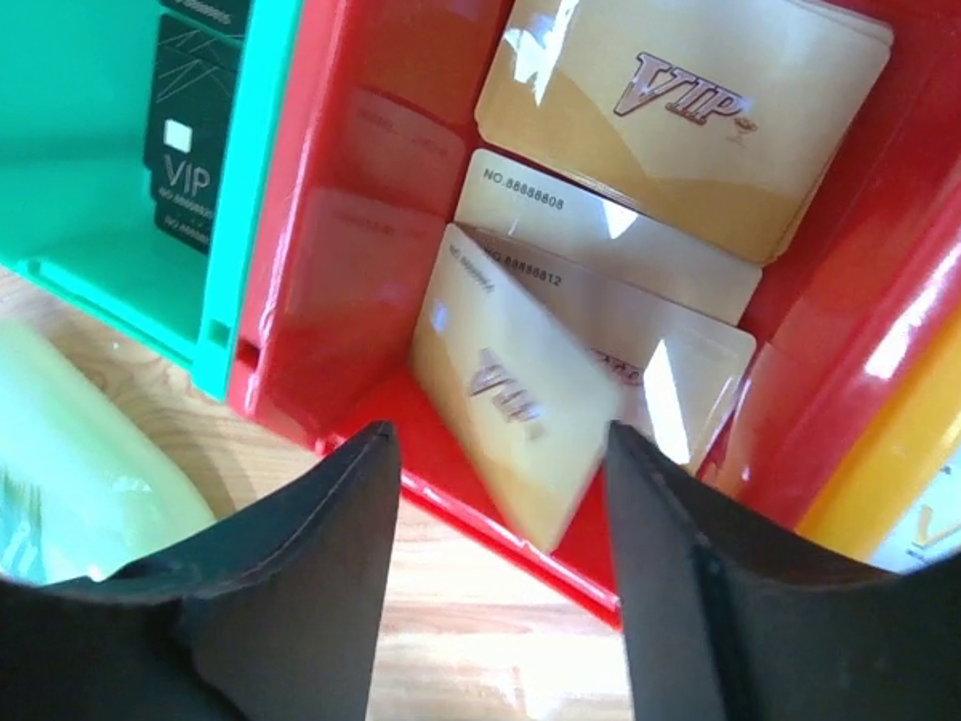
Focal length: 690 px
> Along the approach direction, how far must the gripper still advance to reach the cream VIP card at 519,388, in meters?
about 0.030 m
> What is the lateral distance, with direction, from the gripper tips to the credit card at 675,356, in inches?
2.1 in to the right
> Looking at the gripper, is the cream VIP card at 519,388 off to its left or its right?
right
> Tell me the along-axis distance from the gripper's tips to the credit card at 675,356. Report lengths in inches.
about 1.7 in
